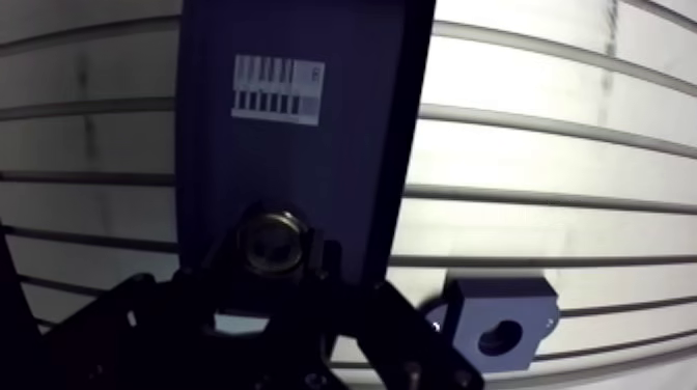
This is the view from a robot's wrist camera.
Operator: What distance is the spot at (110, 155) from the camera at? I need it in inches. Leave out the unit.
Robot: 9.1
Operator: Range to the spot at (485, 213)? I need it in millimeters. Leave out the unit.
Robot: 250
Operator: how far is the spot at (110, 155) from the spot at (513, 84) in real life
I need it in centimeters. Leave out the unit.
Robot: 26.1
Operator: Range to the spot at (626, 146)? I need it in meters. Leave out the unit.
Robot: 0.231
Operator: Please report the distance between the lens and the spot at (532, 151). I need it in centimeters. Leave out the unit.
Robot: 23.3
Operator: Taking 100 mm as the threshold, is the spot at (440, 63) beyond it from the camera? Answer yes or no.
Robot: yes
